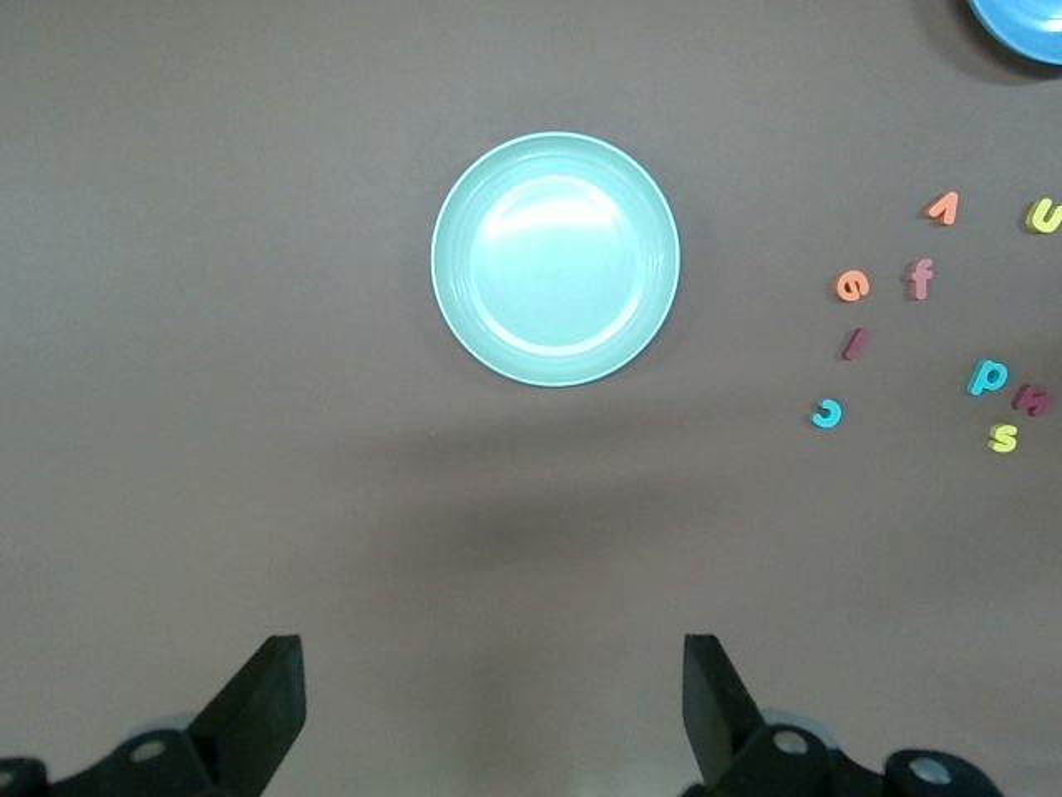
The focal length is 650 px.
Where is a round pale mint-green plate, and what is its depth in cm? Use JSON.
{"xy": [555, 244], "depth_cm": 52.5}
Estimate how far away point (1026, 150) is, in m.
0.517
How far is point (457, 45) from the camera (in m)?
0.502
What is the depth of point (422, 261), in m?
0.534
